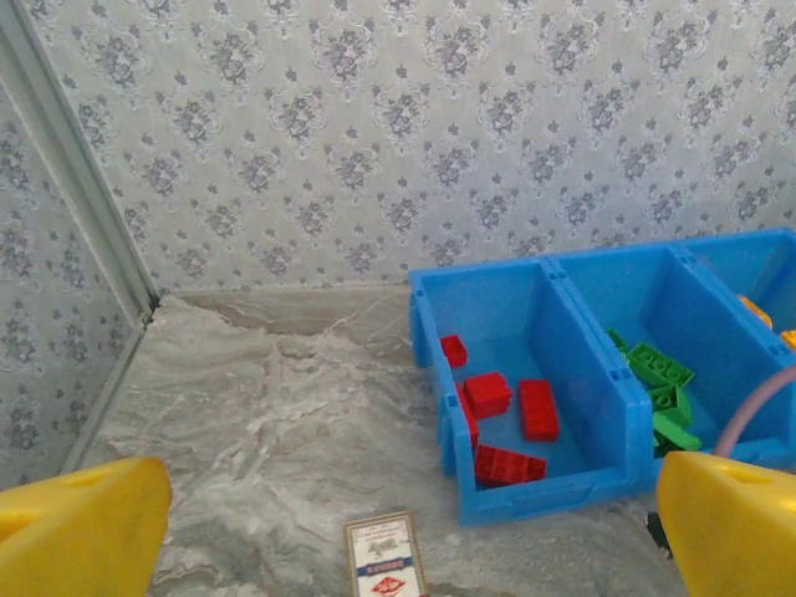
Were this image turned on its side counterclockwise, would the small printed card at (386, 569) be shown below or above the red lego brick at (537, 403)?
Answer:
Below.
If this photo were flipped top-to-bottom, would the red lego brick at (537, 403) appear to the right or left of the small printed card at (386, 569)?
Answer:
Right.
